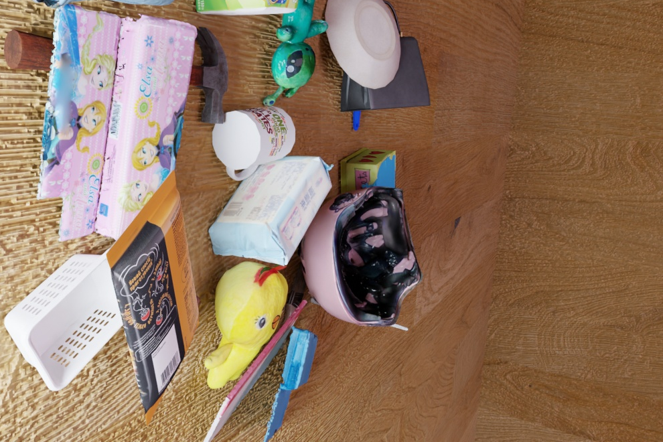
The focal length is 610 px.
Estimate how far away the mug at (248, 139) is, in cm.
82.2
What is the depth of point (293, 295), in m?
1.04
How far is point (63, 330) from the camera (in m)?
0.57
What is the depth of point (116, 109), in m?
0.59
